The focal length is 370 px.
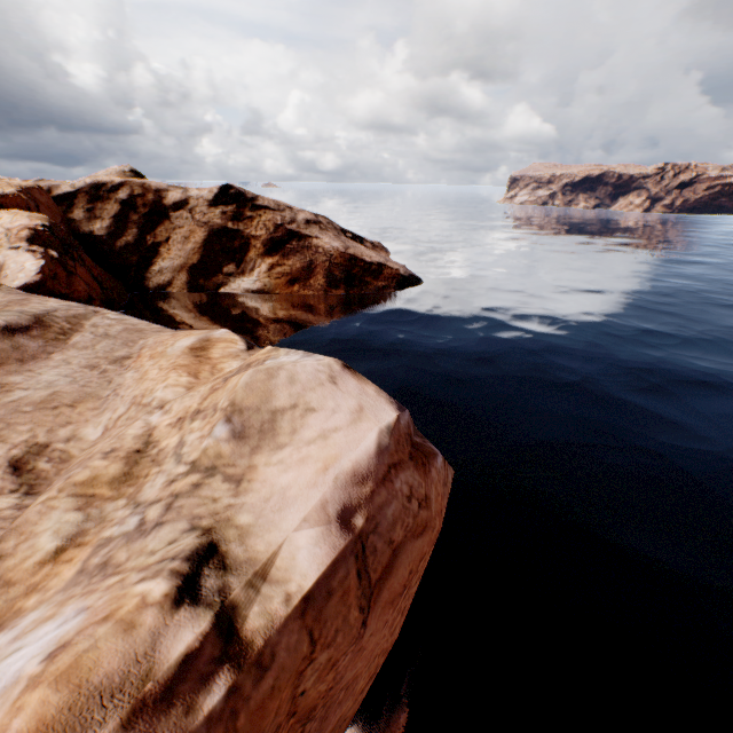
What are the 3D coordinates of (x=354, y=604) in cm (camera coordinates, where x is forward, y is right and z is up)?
(438, -14, -284)

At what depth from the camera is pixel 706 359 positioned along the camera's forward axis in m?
25.0

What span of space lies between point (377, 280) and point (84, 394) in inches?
1271

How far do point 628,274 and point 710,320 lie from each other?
1662 cm

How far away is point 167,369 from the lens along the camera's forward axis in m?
7.88

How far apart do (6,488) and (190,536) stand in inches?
164

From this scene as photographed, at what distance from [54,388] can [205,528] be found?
19.4ft

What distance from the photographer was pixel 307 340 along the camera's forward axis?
26.5m

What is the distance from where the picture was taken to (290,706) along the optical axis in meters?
3.65

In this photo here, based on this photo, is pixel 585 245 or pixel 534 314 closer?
pixel 534 314

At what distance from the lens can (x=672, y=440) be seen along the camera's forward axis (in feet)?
56.5

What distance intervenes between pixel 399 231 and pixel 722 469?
226 feet

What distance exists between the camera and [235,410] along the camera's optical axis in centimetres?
551

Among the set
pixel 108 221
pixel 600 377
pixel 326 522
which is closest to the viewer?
pixel 326 522

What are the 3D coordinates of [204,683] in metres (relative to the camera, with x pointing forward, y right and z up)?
(2.92, -1.29, -2.53)

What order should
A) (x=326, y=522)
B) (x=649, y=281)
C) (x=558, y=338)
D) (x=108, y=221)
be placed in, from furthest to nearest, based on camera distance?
1. (x=649, y=281)
2. (x=108, y=221)
3. (x=558, y=338)
4. (x=326, y=522)

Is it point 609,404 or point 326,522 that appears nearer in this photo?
point 326,522

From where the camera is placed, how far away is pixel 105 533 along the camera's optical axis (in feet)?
14.5

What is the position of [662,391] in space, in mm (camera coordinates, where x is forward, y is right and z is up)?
(21203, 17128, -1425)

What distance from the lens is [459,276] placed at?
43.8 m

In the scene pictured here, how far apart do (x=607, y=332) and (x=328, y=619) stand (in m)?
32.0

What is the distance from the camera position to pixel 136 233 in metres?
36.0

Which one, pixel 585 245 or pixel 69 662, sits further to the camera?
pixel 585 245
